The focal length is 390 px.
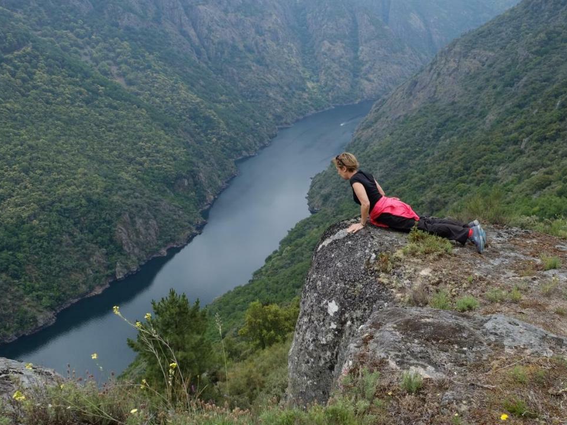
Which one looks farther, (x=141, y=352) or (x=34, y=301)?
(x=34, y=301)

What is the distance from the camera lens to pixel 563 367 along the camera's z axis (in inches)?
143

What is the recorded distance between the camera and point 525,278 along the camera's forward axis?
5.81 meters

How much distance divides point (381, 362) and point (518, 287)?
2.79 meters

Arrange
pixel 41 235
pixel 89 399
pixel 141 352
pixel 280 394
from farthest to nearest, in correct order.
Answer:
pixel 41 235
pixel 141 352
pixel 280 394
pixel 89 399

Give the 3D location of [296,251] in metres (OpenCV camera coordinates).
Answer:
(2.22, 6.63, 67.67)

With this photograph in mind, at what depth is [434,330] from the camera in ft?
14.4

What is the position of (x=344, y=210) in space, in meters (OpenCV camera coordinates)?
(11.66, -0.39, 74.81)

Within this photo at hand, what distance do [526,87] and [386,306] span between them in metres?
86.9

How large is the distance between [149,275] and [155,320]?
62761 millimetres

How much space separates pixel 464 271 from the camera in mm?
5997

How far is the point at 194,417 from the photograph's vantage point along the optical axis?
3.37m

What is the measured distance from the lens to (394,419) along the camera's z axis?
11.0 ft

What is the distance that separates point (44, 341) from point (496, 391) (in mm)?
69239

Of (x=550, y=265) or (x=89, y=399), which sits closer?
(x=89, y=399)

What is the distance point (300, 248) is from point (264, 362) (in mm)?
47304

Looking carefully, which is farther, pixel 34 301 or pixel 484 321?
pixel 34 301

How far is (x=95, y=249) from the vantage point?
77.5m

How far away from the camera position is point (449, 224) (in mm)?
6890

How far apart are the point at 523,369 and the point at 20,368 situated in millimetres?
5143

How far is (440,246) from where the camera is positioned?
6.43 meters

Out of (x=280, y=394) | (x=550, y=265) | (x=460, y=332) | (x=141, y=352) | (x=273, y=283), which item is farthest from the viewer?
(x=273, y=283)

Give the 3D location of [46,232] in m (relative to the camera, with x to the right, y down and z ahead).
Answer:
(-43.43, 3.73, 72.86)
